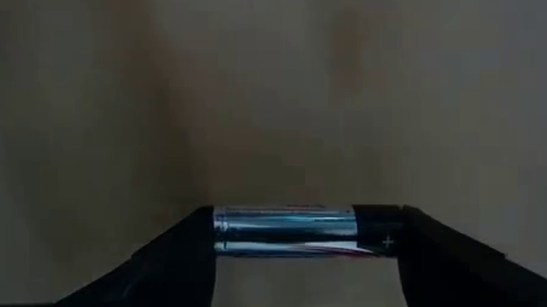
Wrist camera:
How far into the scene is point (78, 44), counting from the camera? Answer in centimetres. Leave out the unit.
10.0
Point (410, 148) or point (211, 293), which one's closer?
point (211, 293)
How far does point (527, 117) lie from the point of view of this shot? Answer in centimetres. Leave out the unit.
11.9
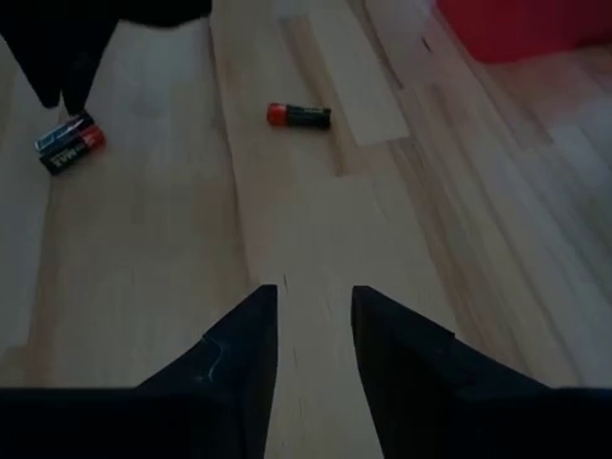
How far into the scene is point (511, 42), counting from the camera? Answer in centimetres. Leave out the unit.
34.0
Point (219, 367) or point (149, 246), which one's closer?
point (219, 367)
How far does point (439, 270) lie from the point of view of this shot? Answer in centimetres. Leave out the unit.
25.7
